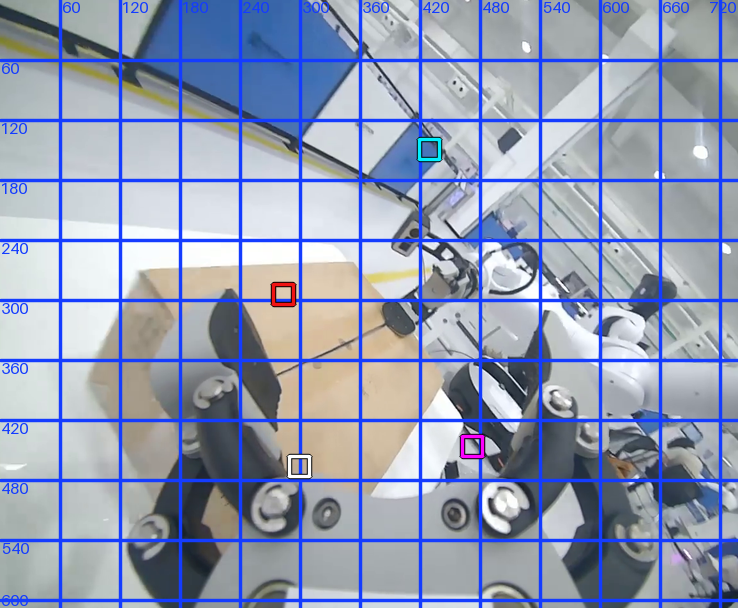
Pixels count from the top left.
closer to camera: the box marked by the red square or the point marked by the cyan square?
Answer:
The box marked by the red square
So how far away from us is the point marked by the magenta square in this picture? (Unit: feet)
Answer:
6.1 ft
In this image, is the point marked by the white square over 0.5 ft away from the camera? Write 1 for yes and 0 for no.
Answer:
1
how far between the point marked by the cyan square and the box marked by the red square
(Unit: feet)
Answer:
16.3 ft
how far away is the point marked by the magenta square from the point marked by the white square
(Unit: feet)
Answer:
6.3 ft
